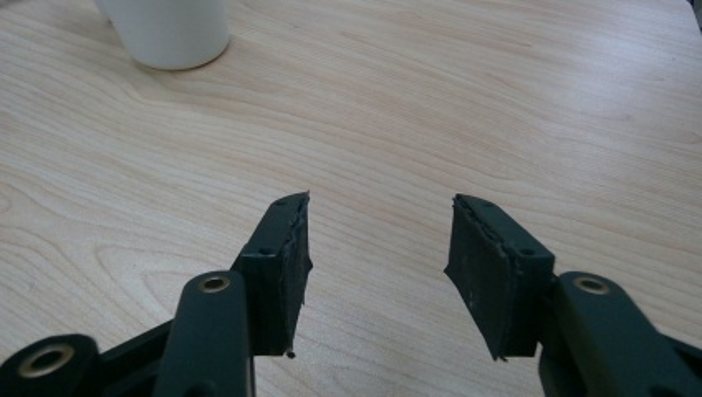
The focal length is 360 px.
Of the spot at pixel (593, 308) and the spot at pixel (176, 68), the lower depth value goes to the spot at pixel (593, 308).
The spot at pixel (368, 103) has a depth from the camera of 228 mm.
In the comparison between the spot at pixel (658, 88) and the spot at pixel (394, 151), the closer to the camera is the spot at pixel (394, 151).
